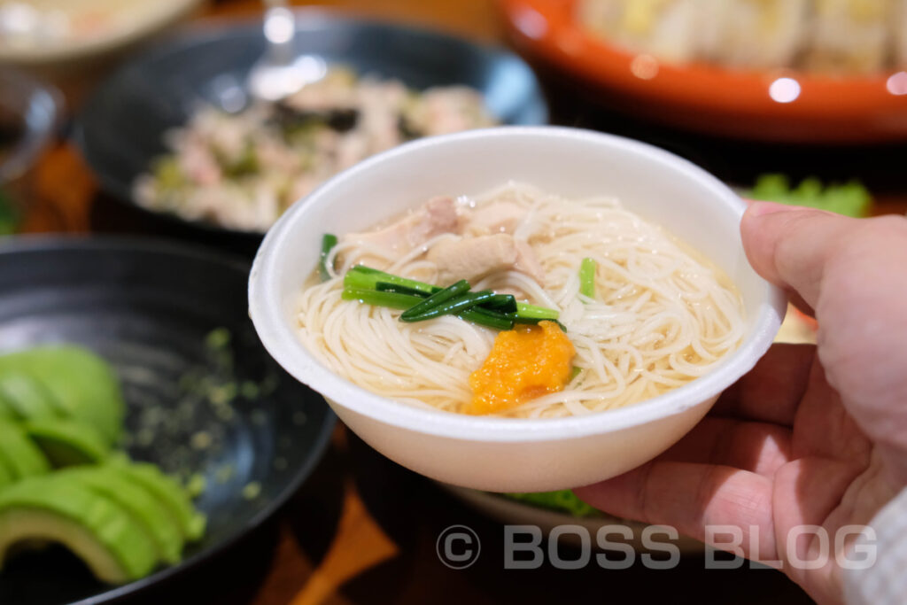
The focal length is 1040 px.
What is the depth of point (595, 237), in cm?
28.1
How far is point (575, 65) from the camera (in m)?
0.455
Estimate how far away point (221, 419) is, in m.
0.350
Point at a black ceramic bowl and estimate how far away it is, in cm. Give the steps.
Location: (230, 62)
Opposite edges: (81, 112), (514, 54)
Apparent span = sqrt((514 - 81)^2 + (112 - 54)^2) = 437 px
Physical span ≈ 21.9 cm
Distance = focal length * physical span / apparent span = 1040 * 21.9 / 437 = 52.1 cm
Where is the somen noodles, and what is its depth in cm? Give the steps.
Location: (537, 267)
Opposite edges: (301, 299), (740, 303)
Apparent span = sqrt((740 - 301)^2 + (303 - 299)^2) = 439 px
Physical span ≈ 11.1 cm
Distance = focal length * physical span / apparent span = 1040 * 11.1 / 439 = 26.3 cm
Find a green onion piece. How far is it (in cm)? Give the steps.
Location: (492, 303)
Opposite edges: (346, 274), (559, 315)
Apparent span = sqrt((559 - 346)^2 + (315 - 274)^2) = 217 px
Physical span ≈ 5.4 cm
Distance = focal length * physical span / apparent span = 1040 * 5.4 / 217 = 25.9 cm
